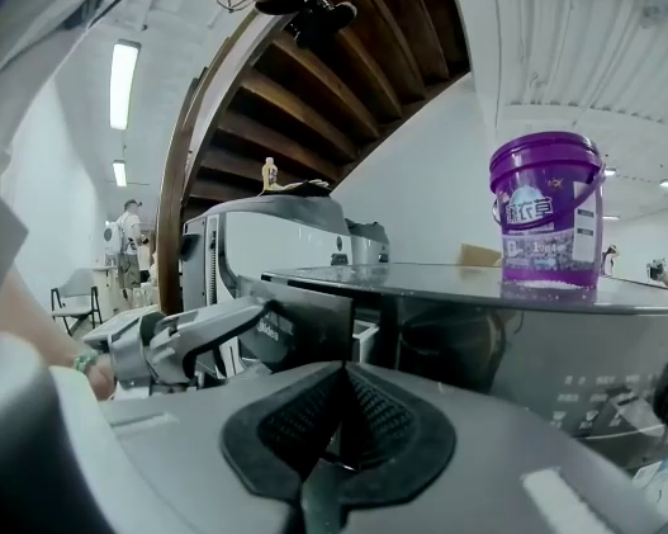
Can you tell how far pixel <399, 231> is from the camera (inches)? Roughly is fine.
Roughly 62 inches

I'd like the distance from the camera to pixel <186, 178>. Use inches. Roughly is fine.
Roughly 43 inches

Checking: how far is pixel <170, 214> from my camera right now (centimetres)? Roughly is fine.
Roughly 110 centimetres

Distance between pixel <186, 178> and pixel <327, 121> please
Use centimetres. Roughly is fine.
Roughly 110 centimetres

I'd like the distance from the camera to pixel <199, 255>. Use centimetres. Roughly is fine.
Roughly 62 centimetres

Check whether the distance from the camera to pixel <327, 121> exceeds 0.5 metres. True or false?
True

